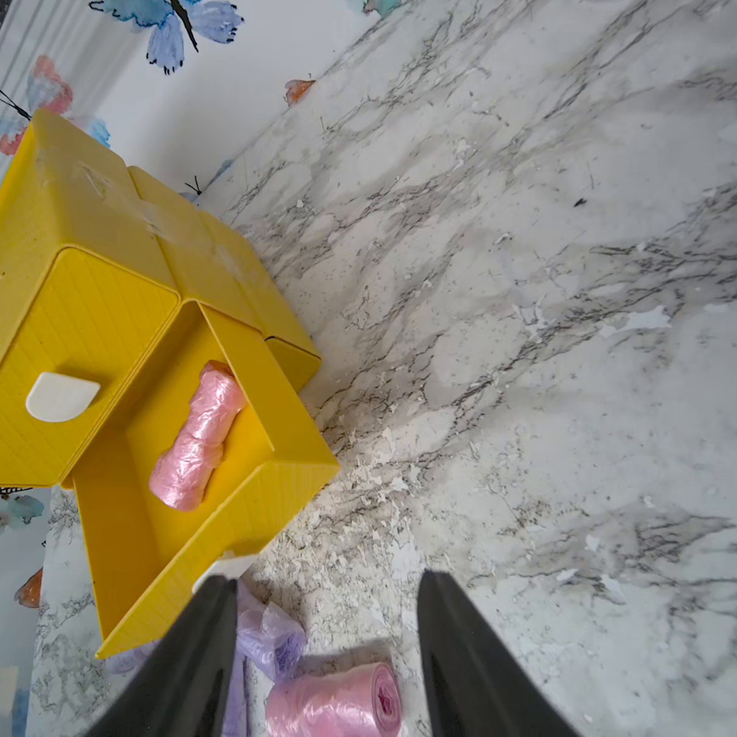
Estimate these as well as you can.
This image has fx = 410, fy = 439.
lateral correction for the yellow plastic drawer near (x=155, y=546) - Left.
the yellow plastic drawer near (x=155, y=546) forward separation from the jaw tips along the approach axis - 16.7 centimeters.
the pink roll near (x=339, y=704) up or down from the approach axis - Down.
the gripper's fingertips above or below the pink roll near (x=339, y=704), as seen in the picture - Above.
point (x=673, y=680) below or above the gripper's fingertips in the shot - Below.
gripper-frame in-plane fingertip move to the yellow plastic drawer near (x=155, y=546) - Left 12.8 centimeters and down 17.4 centimeters.
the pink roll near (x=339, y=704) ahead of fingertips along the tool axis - 8.3 centimeters.
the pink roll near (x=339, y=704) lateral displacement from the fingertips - Right 1.4 centimeters.
